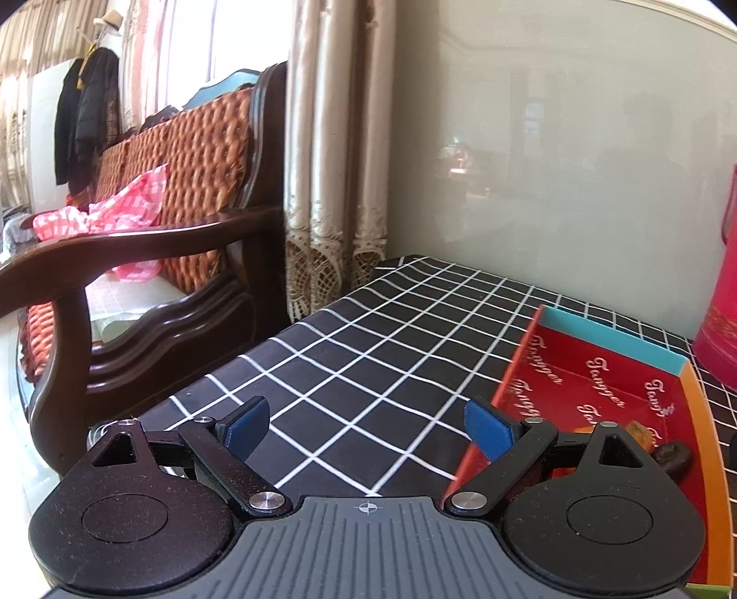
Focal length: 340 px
Query: Let me know the depth of the point at x=390, y=440. I need it in millimetres. A rough figure will do. Answer in JSON.
Result: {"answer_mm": 217}
Query: Distance from camera to the point at x=206, y=318: does it exceed 1000 mm? Answer in JSON.
Result: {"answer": false}
Query: How far is the point at x=526, y=315 from me, looking through this camera in millimetres? A rough figure will do. Answer in JSON.
Result: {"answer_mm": 396}
Query: From the camera's point of view, which is nearer: the point at x=115, y=436 or the point at x=162, y=417? Answer in JSON.
Result: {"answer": "point at x=115, y=436"}
Query: Estimate how far from the lens the point at x=418, y=422 is. I need it in millimetres. A rough figure will do. Answer in JSON.
Result: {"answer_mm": 233}
Query: 30 mm — is the point at x=487, y=507 closer than that to the camera? Answer in JSON.
Result: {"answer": false}
